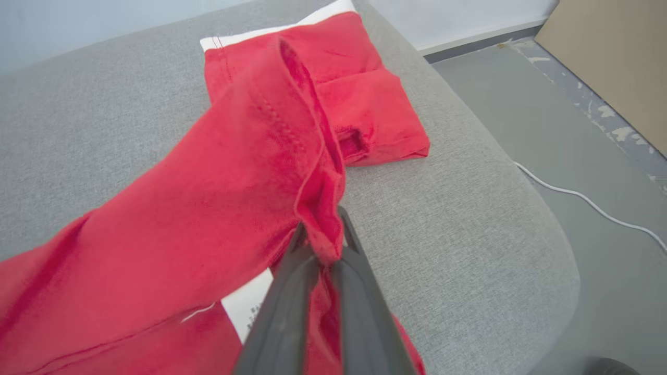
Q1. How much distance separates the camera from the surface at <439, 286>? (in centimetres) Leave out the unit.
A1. 18.4

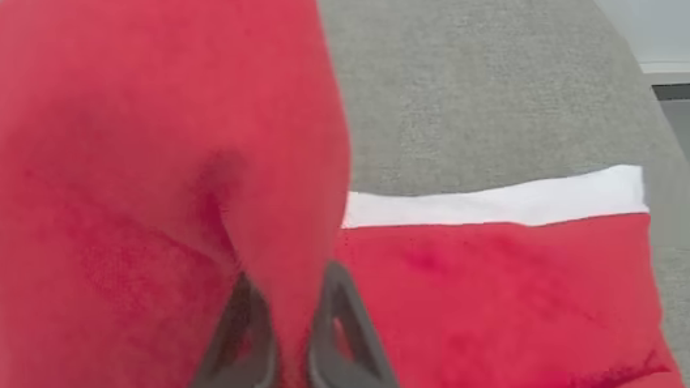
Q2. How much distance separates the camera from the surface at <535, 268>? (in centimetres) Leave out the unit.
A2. 22.2

